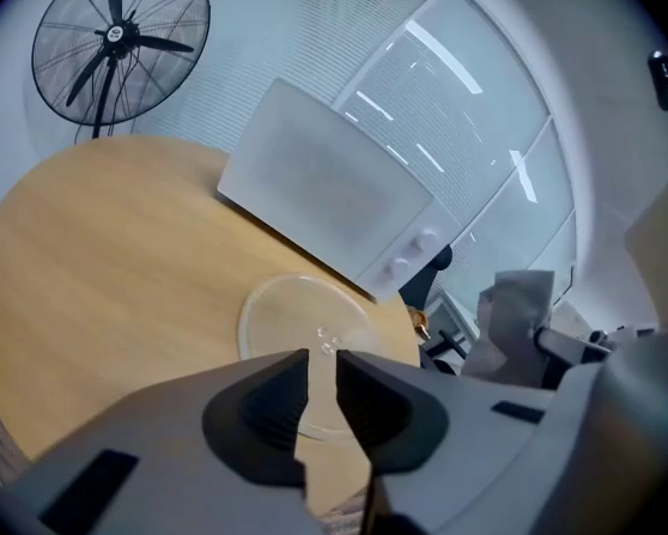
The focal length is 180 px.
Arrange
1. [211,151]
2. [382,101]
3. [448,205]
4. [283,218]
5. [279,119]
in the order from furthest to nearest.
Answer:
[448,205]
[382,101]
[211,151]
[283,218]
[279,119]

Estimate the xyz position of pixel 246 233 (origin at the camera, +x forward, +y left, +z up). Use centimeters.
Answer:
(31.2, 16.4, 6.3)

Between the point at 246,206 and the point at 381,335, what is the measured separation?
385mm

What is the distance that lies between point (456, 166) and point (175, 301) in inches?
50.02

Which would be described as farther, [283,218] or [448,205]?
[448,205]

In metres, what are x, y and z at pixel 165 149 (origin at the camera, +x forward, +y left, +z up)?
(0.323, 0.459, 0.332)

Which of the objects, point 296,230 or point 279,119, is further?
point 296,230

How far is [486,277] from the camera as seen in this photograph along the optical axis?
133.7cm

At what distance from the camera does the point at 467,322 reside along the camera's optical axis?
113.2 centimetres

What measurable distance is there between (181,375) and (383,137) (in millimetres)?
1055

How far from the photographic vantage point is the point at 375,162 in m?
0.282

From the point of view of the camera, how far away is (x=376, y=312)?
41.7 centimetres

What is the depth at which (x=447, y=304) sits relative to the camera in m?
1.293

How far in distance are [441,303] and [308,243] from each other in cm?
141.2

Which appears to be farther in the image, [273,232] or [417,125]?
[417,125]

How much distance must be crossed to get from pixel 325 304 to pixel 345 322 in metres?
0.047

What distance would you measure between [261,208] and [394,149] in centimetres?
81.1

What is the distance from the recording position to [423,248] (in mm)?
341

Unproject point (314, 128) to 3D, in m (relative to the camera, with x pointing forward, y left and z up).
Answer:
(0.256, 0.029, 0.233)

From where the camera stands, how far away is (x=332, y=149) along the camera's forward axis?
274 mm

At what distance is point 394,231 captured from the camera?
34.2cm

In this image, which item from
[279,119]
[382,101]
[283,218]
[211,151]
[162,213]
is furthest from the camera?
[382,101]

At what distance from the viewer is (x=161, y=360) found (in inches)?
4.22
